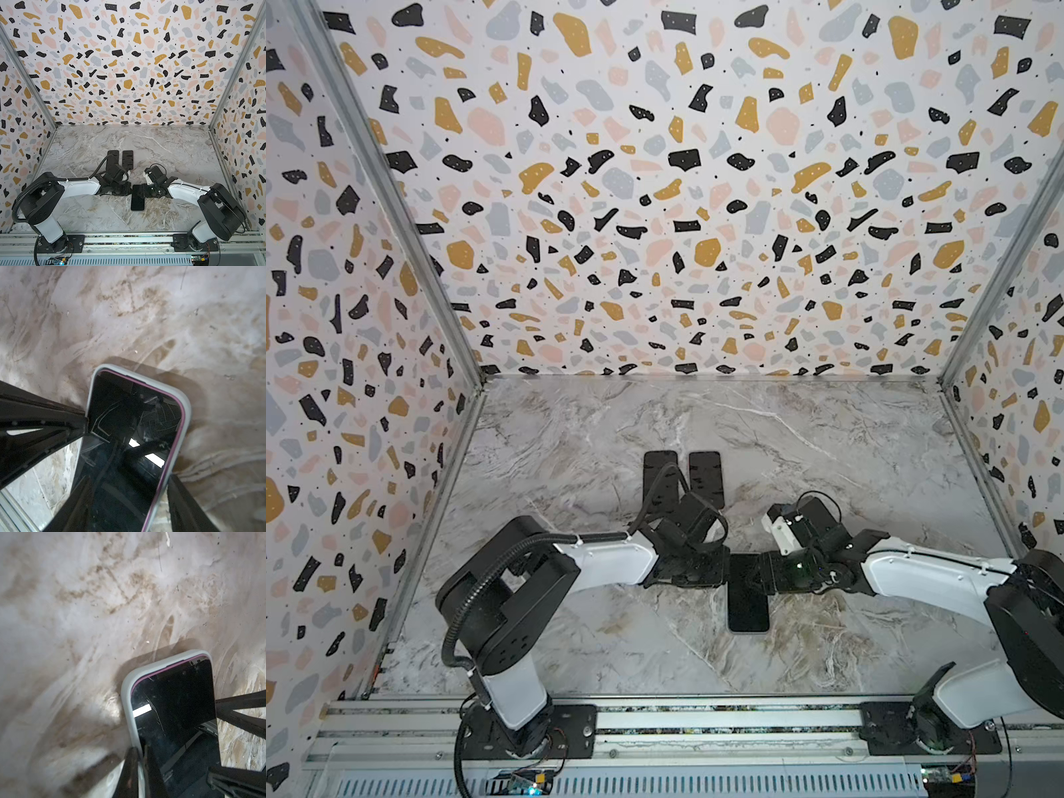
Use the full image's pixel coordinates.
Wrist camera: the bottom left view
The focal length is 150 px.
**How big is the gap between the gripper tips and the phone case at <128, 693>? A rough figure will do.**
4 centimeters

